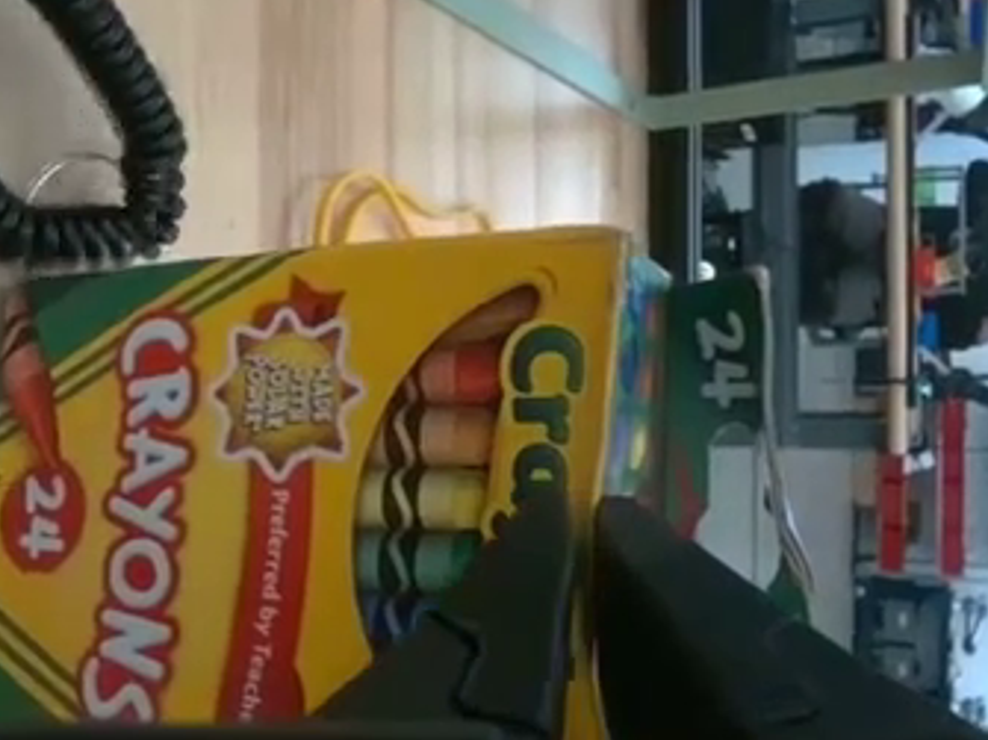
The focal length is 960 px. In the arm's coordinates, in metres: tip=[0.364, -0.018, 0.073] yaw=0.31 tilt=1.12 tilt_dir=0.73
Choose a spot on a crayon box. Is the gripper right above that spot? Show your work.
Crayon box: pixel (284, 411)
Going straight down, the gripper lands at: (41, 487)
Offset right in the picture ≈ -0.006 m, ignoring height (the point only appears right of the landing spot because of the viewpoint)
Offset up in the picture ≈ 0.014 m
Picture right, in the arm's axes = (cos(yaw), sin(yaw)) = (cos(0.31), sin(0.31)) = (0.952, 0.305)
Picture up, in the arm's axes = (-sin(yaw), cos(yaw)) = (-0.305, 0.952)
Move = offset right × picture right + offset up × picture up = -0.006 × (0.952, 0.305) + 0.014 × (-0.305, 0.952) = (-0.010, 0.011) m
New position = tip + move = (0.364, -0.018) + (-0.010, 0.011) = (0.354, -0.007) m
Distance to move = √((-0.010)² + 0.011²) = 0.015 m
Lined up (within 0.02 m)? 0.015 < 0.02, so yes
